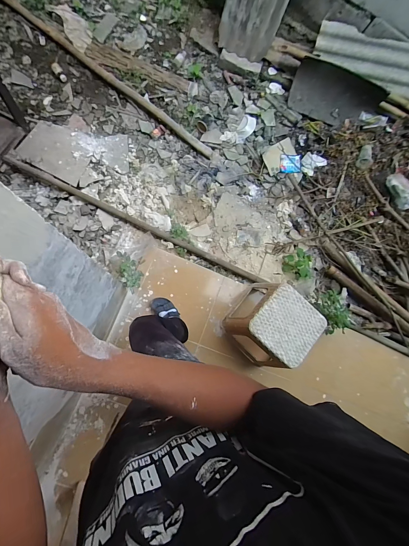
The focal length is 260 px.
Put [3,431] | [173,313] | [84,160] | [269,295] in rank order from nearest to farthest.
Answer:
[3,431] → [269,295] → [173,313] → [84,160]

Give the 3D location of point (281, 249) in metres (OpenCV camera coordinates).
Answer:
(0.443, -0.135, 1.507)

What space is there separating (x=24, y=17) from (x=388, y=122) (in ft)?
7.110

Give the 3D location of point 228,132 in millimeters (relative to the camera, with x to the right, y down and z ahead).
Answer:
(144, -843, 1576)

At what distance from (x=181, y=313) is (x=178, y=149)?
0.958m

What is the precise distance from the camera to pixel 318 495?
269 mm

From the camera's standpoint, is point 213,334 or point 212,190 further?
point 212,190

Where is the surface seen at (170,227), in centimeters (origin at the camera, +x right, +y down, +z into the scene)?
(-18.7, -25.6, 146.4)

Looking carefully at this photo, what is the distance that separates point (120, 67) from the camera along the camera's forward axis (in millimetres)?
1526

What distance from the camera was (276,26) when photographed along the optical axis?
1394 mm

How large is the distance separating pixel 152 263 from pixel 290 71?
137.6cm

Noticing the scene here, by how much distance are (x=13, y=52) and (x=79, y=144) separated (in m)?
0.639

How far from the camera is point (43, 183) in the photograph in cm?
142.2

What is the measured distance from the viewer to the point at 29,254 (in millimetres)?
379

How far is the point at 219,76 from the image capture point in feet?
5.169

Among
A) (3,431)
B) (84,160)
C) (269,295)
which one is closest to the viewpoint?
(3,431)

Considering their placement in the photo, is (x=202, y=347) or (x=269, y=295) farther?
(x=202, y=347)

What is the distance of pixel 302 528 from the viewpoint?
27.0 centimetres

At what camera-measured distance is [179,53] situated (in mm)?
1563

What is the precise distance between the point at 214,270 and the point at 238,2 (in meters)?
1.399

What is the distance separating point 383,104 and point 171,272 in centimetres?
154.4

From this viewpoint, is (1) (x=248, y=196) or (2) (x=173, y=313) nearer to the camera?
(2) (x=173, y=313)

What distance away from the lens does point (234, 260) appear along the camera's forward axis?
4.910 ft
